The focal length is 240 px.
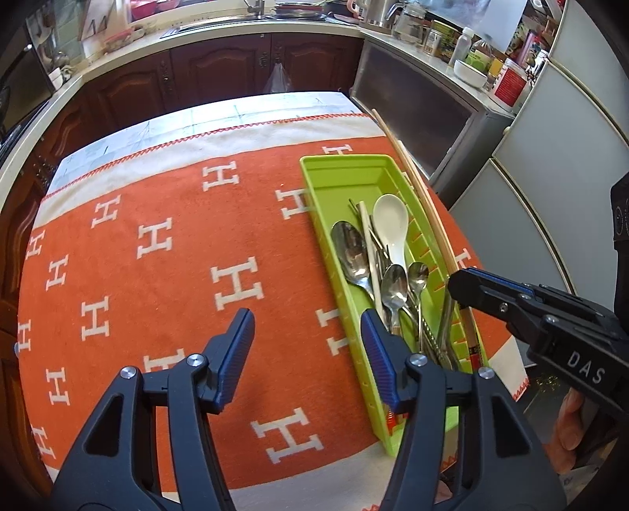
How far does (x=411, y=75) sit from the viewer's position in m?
0.576

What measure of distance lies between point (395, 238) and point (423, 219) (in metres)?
0.038

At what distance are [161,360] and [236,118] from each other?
1.261 ft

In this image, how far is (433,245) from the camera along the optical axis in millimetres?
231

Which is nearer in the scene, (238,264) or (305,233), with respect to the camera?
(238,264)

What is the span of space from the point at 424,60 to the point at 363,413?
0.855 m

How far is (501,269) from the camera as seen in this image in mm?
514

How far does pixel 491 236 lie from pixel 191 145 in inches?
28.15

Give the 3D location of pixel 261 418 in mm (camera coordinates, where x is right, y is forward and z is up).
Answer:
(-44, 168, -139)

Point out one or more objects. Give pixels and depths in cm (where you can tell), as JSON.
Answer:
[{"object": "green utensil tray", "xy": [315, 185]}, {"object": "grey fridge", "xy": [559, 165]}, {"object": "white ceramic spoon", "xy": [391, 220], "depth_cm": 26.0}]

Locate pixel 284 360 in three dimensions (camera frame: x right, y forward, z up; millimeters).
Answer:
(-25, 197, -91)

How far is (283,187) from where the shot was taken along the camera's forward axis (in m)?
0.288

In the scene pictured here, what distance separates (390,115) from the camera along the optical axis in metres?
0.747

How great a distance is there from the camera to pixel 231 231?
0.249 m

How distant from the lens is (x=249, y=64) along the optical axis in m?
0.666

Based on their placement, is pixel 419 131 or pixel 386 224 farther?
pixel 419 131

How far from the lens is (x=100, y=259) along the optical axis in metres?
0.204

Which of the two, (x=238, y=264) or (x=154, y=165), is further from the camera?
(x=154, y=165)
